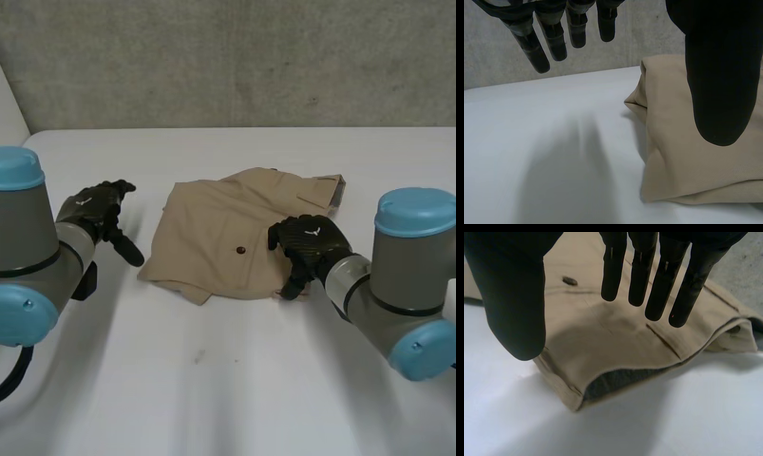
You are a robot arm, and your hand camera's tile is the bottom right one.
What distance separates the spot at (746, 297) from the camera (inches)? 19.9 in, roughly.
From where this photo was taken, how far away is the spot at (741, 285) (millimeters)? Its depth is about 505 mm.
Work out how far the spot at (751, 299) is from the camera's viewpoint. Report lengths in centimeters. It's 49.8 cm away.
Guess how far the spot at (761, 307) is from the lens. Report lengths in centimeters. I'd say 49.0 cm.
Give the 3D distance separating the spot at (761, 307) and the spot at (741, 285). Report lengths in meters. It's about 0.076 m.
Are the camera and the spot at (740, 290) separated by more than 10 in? Yep.
